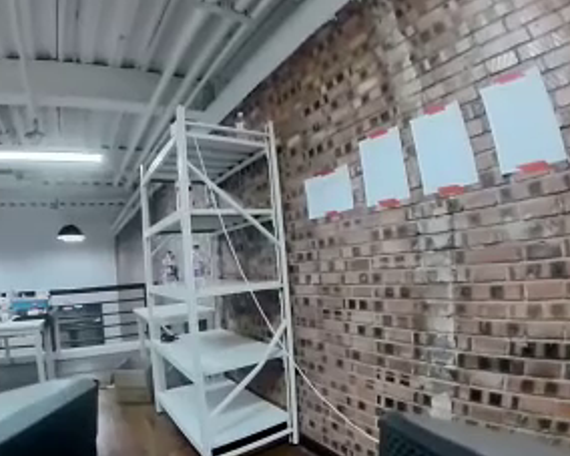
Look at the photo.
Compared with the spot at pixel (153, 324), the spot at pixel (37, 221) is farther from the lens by 2.2 m.
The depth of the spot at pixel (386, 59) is 1.2 m.
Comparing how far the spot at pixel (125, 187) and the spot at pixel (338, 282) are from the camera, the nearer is the spot at pixel (338, 282).
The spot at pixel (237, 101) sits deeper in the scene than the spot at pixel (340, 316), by 0.8 m.
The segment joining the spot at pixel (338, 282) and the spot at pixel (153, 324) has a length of 1.5 m.
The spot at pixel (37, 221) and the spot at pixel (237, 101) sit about 4.6 m from each other.
